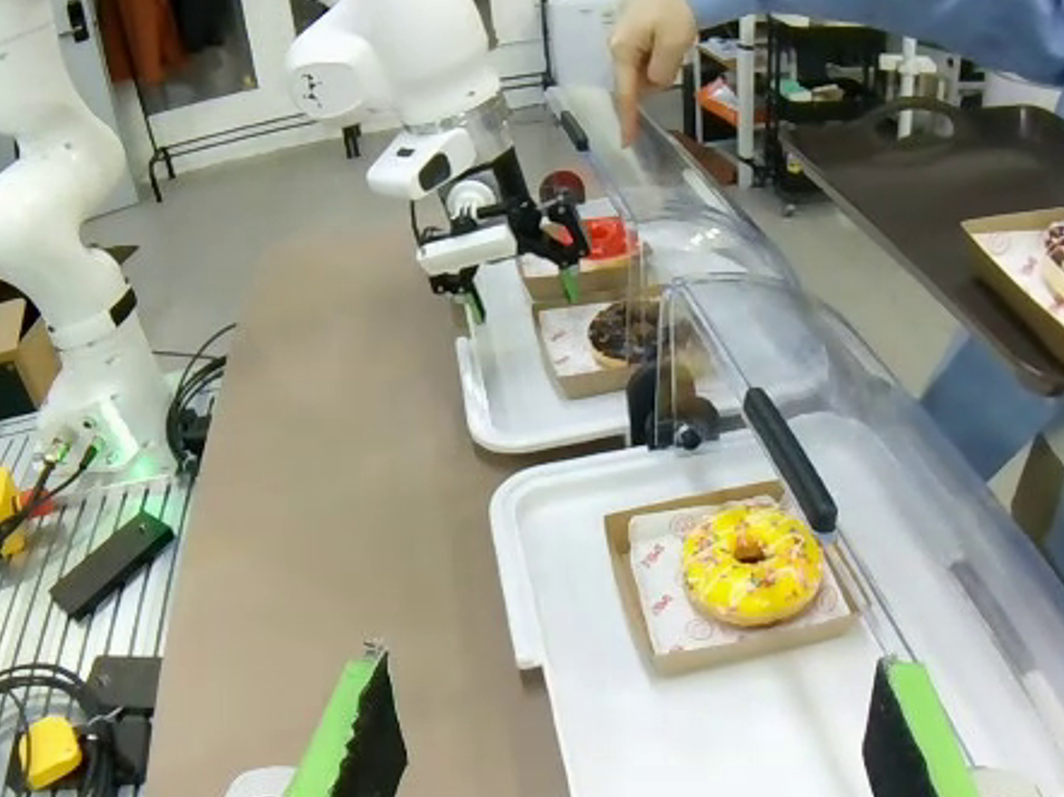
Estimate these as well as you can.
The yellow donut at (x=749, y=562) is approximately 3.5 in in width.
